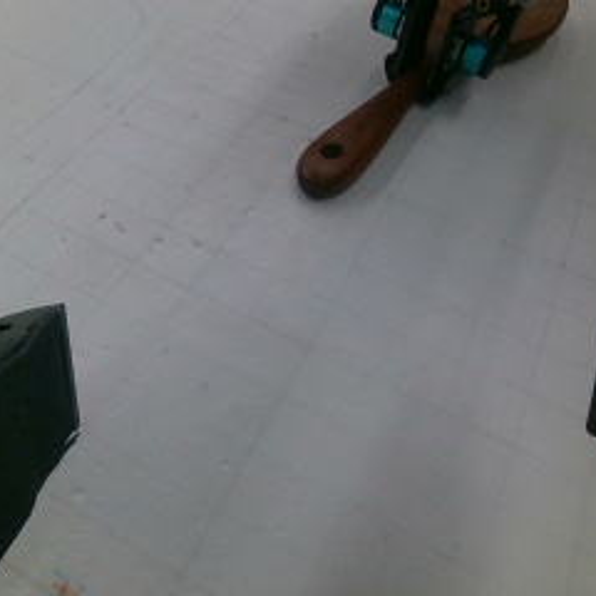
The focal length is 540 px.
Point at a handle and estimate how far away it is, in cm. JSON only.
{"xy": [341, 152], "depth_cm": 22.0}
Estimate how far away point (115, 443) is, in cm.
16.2
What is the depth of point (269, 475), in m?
0.16
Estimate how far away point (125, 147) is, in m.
0.23
